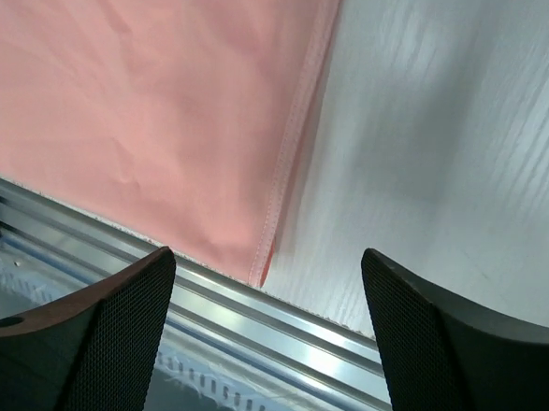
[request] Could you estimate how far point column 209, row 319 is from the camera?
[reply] 10.9 inches.
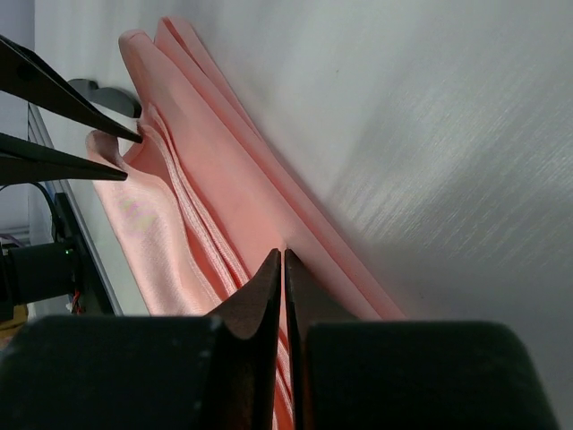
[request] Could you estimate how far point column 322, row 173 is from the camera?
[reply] 5.3 inches.
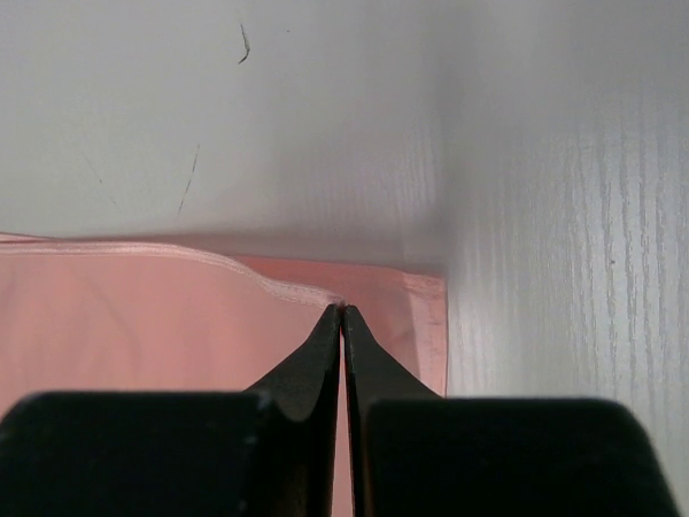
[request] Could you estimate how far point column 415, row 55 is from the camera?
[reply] 6.9 inches.
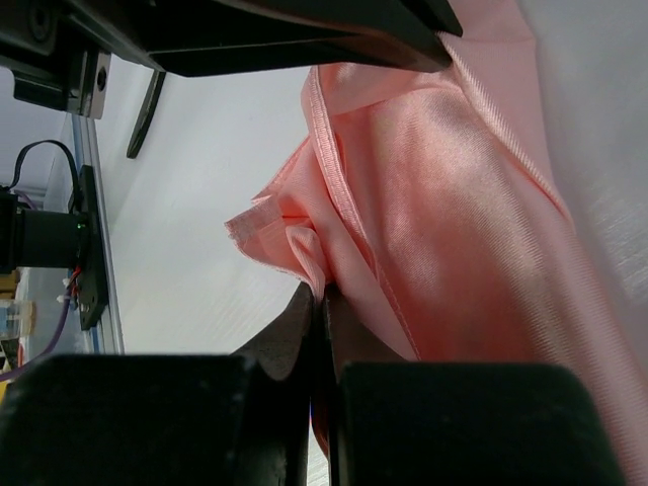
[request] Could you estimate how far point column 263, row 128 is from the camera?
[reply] 8.3 inches.
